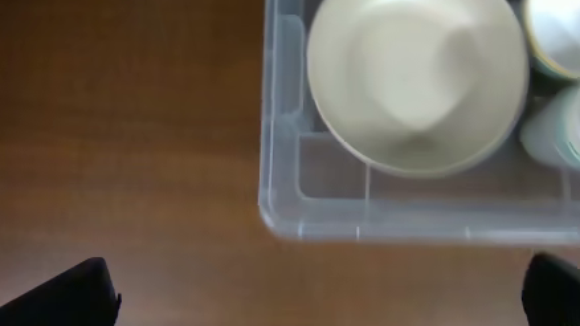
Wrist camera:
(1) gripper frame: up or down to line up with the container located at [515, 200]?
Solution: down
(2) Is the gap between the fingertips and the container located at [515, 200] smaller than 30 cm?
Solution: no
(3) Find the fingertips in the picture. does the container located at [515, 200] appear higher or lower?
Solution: higher
